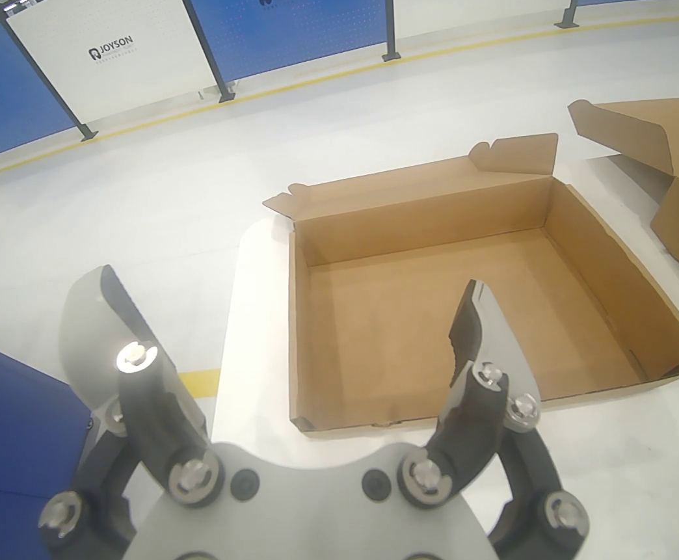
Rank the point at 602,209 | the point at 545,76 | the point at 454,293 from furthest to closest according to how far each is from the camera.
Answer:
the point at 545,76, the point at 602,209, the point at 454,293

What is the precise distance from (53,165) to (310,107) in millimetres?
2582

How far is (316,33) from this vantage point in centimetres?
248.2

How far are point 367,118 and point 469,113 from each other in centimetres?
65.9

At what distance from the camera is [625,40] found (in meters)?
2.326

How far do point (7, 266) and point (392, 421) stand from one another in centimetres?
273.2

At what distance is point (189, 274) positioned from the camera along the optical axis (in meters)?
1.511

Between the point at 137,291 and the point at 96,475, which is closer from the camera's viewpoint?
the point at 96,475

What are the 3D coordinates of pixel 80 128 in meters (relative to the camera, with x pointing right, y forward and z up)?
(-2.693, 2.864, 1.574)

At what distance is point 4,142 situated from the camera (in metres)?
2.868

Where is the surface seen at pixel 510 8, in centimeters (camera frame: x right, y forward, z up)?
(143.8, 246.2, 226.0)

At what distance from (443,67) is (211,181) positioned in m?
2.027

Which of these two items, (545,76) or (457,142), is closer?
(457,142)

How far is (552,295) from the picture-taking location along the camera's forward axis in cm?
34.3

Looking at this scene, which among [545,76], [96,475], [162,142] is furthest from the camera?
[162,142]

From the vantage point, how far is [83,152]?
2.687m

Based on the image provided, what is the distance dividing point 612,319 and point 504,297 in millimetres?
98

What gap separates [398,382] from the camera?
0.312m

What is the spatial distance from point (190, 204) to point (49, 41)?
88.40 inches

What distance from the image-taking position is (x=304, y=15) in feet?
7.745

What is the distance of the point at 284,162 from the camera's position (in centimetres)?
197.9

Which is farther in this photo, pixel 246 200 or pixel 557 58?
pixel 557 58

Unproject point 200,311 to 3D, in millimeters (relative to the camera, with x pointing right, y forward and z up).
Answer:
(-629, 1367, -145)
